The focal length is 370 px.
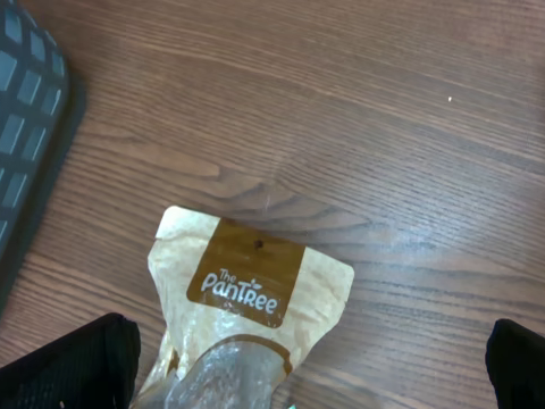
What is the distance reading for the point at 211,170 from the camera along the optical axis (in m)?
0.317

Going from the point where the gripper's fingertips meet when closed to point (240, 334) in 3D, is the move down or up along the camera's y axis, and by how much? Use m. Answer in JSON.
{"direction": "down", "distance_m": 0.053}

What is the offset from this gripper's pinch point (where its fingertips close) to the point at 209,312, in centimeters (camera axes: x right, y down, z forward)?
(-5.0, 3.9, 15.7)

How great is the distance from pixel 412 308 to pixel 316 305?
8.0 centimetres

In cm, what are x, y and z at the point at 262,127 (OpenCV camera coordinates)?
(-0.7, -6.5, 31.5)

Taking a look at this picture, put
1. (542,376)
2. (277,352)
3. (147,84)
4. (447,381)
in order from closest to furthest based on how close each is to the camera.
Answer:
(542,376) < (277,352) < (447,381) < (147,84)

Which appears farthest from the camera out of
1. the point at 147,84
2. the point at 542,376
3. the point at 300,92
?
the point at 147,84

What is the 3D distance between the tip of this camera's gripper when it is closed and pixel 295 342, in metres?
0.170

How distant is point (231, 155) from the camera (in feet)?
1.038

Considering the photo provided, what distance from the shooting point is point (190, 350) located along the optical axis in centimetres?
24.9

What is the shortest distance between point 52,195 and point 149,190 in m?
0.085

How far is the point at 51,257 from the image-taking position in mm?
328

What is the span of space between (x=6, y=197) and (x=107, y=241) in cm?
7.6

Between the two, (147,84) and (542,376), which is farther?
(147,84)

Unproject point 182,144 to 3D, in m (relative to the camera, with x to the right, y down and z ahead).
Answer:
(-0.076, -0.051, 0.324)

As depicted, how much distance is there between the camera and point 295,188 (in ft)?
0.999

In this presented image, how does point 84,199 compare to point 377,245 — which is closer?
point 377,245

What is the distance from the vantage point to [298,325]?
10.00 inches

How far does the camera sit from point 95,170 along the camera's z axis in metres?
0.332

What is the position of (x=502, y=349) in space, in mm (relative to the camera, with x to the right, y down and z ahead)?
(56, 35, 84)

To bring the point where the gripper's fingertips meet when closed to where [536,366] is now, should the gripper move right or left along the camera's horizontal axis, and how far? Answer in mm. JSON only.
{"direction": "right", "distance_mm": 46}

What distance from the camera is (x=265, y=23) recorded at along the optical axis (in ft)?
1.075

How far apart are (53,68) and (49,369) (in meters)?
0.271

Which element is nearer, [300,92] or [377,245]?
[377,245]

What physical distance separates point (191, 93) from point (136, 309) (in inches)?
7.36

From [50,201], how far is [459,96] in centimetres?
35.9

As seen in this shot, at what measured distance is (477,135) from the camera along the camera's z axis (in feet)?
0.943
